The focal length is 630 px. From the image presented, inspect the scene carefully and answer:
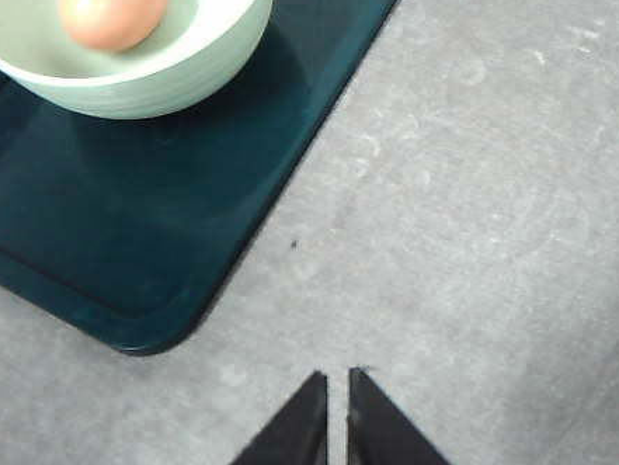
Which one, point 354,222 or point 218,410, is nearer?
point 218,410

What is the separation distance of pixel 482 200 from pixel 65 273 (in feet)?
0.587

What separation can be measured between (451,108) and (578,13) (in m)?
0.082

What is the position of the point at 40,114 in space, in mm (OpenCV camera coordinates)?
(-129, -57, 313)

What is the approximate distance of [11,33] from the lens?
27.2cm

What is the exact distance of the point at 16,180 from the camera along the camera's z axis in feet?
0.975

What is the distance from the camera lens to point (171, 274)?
0.266 m

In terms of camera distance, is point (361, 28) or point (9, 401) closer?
point (9, 401)

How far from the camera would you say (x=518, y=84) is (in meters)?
0.290

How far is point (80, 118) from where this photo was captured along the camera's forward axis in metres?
0.308

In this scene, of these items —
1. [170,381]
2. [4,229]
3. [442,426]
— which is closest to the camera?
[442,426]

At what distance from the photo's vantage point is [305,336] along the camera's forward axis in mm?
252

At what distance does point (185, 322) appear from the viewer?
9.95 inches

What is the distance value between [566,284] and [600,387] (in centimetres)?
4.1

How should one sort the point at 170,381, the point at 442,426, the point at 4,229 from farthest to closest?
the point at 4,229, the point at 170,381, the point at 442,426

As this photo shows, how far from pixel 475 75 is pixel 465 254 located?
9.2 cm

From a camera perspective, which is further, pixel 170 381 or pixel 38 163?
pixel 38 163

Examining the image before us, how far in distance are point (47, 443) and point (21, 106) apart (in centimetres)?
16.2

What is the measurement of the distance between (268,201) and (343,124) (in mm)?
52

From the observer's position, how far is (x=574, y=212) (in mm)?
260

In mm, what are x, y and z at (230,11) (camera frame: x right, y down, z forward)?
(-37, -103, 302)

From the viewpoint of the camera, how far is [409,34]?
310mm

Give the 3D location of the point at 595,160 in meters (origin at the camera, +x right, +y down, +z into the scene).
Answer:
(0.123, -0.031, 0.269)
